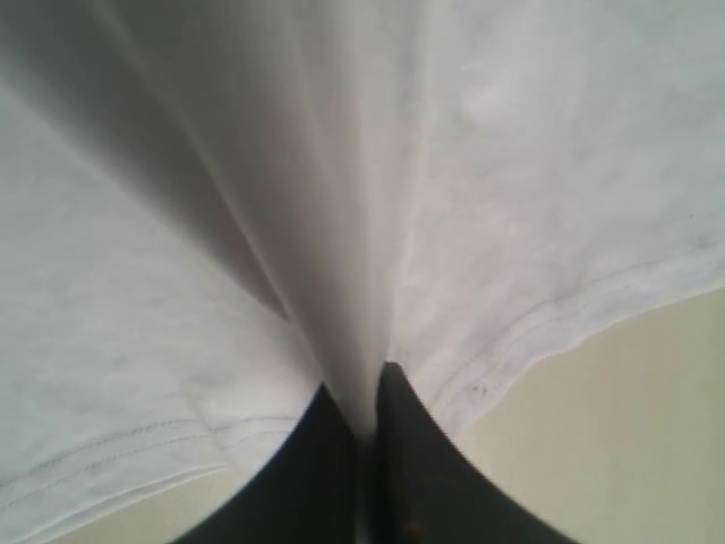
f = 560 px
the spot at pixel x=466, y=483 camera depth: 7.4 cm.
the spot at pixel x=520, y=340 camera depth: 21.3 cm.
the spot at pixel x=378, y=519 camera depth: 8.9 cm.
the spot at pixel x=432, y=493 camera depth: 7.1 cm.
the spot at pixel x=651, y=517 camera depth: 27.5 cm.
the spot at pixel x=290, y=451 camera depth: 8.1 cm.
